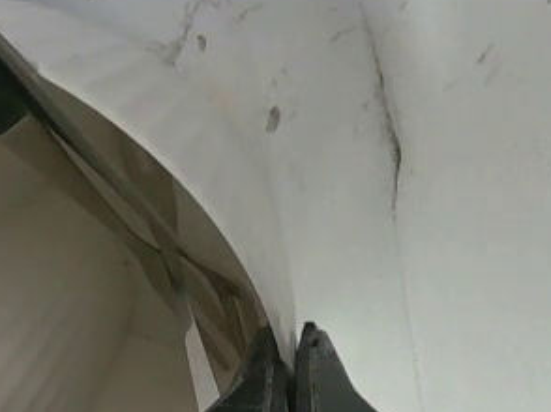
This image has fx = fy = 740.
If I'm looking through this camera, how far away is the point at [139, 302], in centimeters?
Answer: 19.1 cm
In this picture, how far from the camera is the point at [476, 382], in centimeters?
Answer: 20.8 cm
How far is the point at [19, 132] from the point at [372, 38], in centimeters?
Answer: 9.8 cm
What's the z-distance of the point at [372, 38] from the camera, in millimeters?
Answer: 190 mm
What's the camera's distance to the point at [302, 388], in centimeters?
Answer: 11.0 cm
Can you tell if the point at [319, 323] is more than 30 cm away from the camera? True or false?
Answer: False
